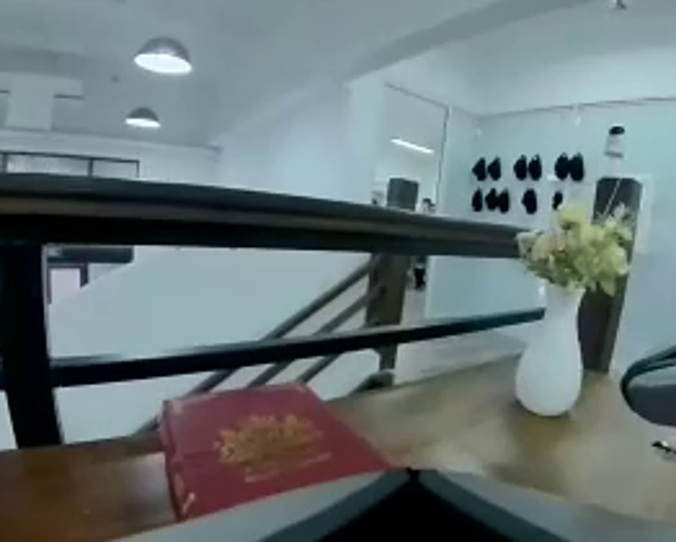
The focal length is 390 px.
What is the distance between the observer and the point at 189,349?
21.32 inches

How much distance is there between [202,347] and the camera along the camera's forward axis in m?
0.552

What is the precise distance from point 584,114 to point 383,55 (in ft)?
6.728

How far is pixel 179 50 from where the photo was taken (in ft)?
10.419

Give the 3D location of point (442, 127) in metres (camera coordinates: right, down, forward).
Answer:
(1.102, -1.577, 3.997)

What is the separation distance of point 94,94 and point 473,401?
6.157 m

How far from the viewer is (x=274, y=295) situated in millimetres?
2202

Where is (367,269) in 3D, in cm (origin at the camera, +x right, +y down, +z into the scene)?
(18.9, -1.0, 250.6)

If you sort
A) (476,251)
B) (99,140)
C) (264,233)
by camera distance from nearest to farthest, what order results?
(264,233) → (476,251) → (99,140)

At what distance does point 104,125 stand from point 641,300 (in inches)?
270.44

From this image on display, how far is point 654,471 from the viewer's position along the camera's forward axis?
35.0cm

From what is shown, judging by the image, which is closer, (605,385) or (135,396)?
(605,385)

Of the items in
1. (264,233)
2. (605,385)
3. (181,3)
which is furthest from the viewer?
(181,3)

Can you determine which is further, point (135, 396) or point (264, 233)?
point (135, 396)

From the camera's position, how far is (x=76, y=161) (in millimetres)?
5325

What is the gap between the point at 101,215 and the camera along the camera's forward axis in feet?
1.404

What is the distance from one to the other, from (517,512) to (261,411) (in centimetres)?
37.1

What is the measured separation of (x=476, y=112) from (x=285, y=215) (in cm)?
426.4

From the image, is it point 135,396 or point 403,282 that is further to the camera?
point 403,282

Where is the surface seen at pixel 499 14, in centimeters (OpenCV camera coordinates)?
(77.6, -133.3, 167.9)

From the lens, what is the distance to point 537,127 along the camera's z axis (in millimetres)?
3485

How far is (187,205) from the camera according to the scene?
0.476 meters

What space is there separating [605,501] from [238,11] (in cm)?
479.3
